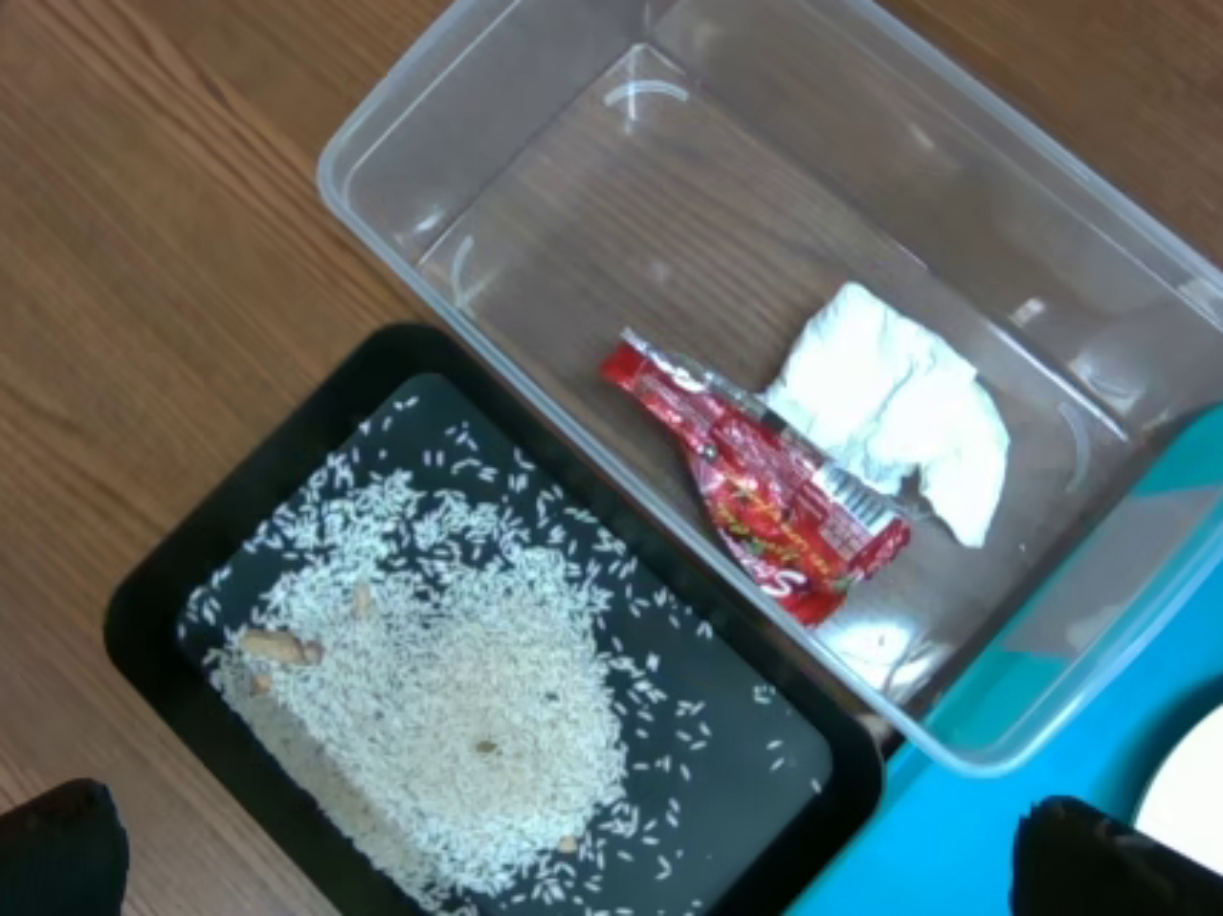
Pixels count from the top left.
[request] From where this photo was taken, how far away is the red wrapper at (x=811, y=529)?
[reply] 363 millimeters
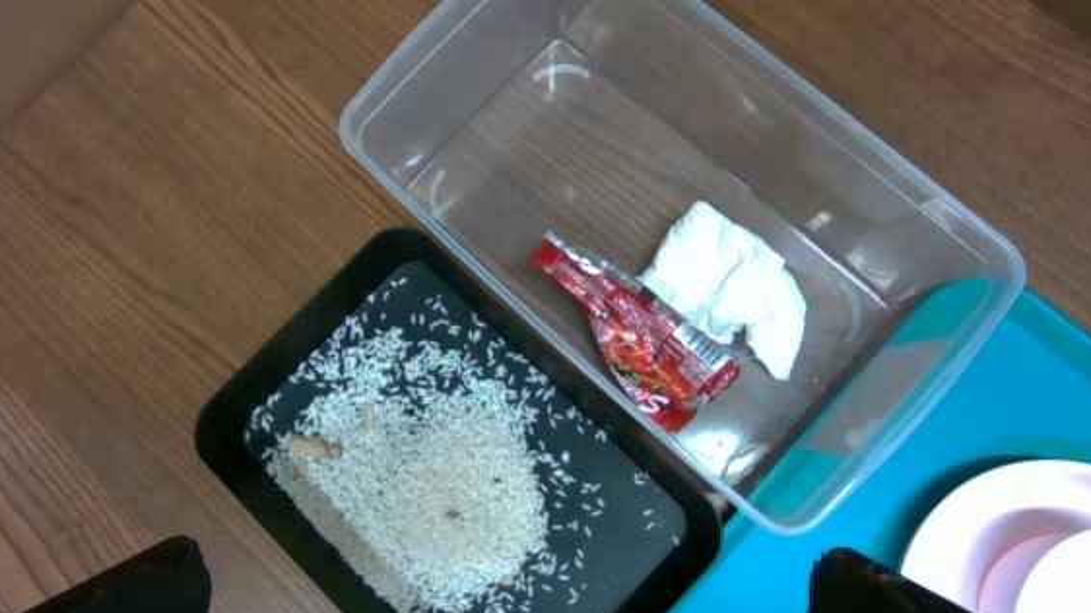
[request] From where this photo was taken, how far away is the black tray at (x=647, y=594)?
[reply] 376 millimeters
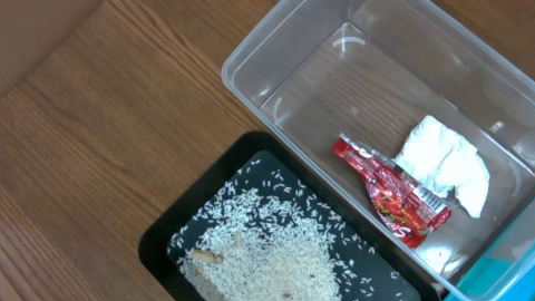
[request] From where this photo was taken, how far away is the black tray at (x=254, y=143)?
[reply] 414 millimeters
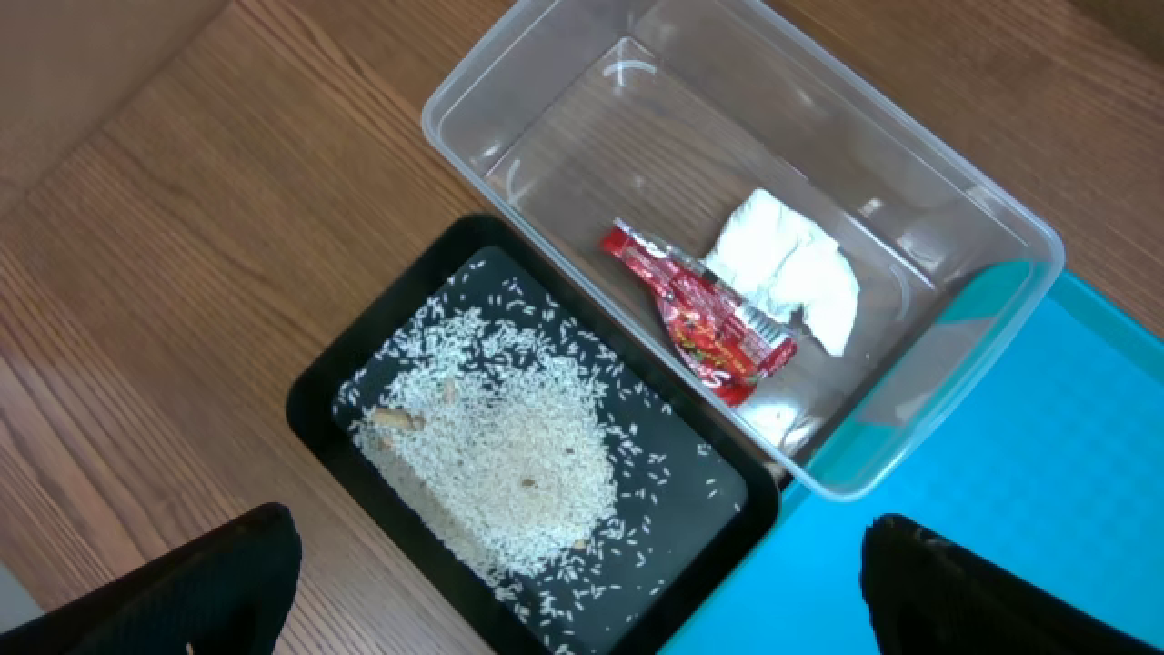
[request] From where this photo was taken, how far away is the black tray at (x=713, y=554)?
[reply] 377 millimeters
